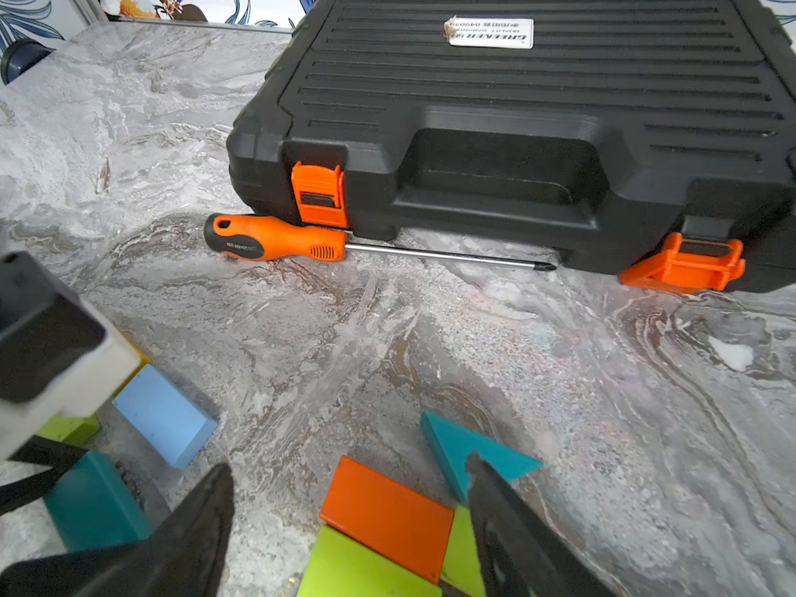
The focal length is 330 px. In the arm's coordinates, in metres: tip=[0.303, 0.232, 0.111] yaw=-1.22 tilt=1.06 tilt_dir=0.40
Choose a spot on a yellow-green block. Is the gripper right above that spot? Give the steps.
Yellow-green block: pixel (349, 570)
Going straight down, the gripper lands at: (369, 504)
Error right in the picture ≈ -0.009 m
Error up in the picture ≈ -0.024 m
Picture right, in the arm's axes = (cos(yaw), sin(yaw)) = (cos(-1.22), sin(-1.22)) = (0.344, -0.939)
Picture up, in the arm's axes = (-sin(yaw), cos(yaw)) = (0.939, 0.344)
Move = error right × picture right + error up × picture up = -0.009 × (0.344, -0.939) + (-0.024) × (0.939, 0.344) = (-0.026, 0.000) m
New position = tip + move = (0.303, 0.232) + (-0.026, 0.000) = (0.277, 0.232) m
Length of the move = √((-0.026)² + 0.000²) = 0.026 m
Lined up (within 0.02 m)? 0.026 ≥ 0.02, so no
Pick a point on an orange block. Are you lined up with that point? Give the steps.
Orange block: pixel (399, 523)
Going straight down, the gripper lands at: (369, 504)
Error right in the picture ≈ 0.014 m
Error up in the picture ≈ -0.007 m
Picture right, in the arm's axes = (cos(yaw), sin(yaw)) = (cos(-1.22), sin(-1.22)) = (0.344, -0.939)
Picture up, in the arm's axes = (-sin(yaw), cos(yaw)) = (0.939, 0.344)
Move = error right × picture right + error up × picture up = 0.014 × (0.344, -0.939) + (-0.007) × (0.939, 0.344) = (-0.002, -0.016) m
New position = tip + move = (0.303, 0.232) + (-0.002, -0.016) = (0.301, 0.216) m
Length of the move = √((-0.002)² + (-0.016)²) = 0.016 m
Lined up (within 0.02 m)? 0.016 < 0.02, so yes
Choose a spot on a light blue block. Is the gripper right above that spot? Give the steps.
Light blue block: pixel (170, 421)
Going straight down, the gripper lands at: (369, 504)
Error right in the picture ≈ -0.116 m
Error up in the picture ≈ 0.039 m
Picture right, in the arm's axes = (cos(yaw), sin(yaw)) = (cos(-1.22), sin(-1.22)) = (0.344, -0.939)
Picture up, in the arm's axes = (-sin(yaw), cos(yaw)) = (0.939, 0.344)
Move = error right × picture right + error up × picture up = -0.116 × (0.344, -0.939) + 0.039 × (0.939, 0.344) = (-0.003, 0.122) m
New position = tip + move = (0.303, 0.232) + (-0.003, 0.122) = (0.300, 0.354) m
Length of the move = √((-0.003)² + 0.122²) = 0.122 m
Lined up (within 0.02 m)? 0.122 ≥ 0.02, so no
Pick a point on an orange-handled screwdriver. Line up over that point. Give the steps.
Orange-handled screwdriver: pixel (246, 237)
Going straight down, the gripper lands at: (369, 504)
Error right in the picture ≈ -0.084 m
Error up in the picture ≈ 0.154 m
Picture right, in the arm's axes = (cos(yaw), sin(yaw)) = (cos(-1.22), sin(-1.22)) = (0.344, -0.939)
Picture up, in the arm's axes = (-sin(yaw), cos(yaw)) = (0.939, 0.344)
Move = error right × picture right + error up × picture up = -0.084 × (0.344, -0.939) + 0.154 × (0.939, 0.344) = (0.116, 0.132) m
New position = tip + move = (0.303, 0.232) + (0.116, 0.132) = (0.419, 0.364) m
Length of the move = √(0.116² + 0.132²) = 0.176 m
Lined up before moving (within 0.02 m)? 0.176 ≥ 0.02, so no
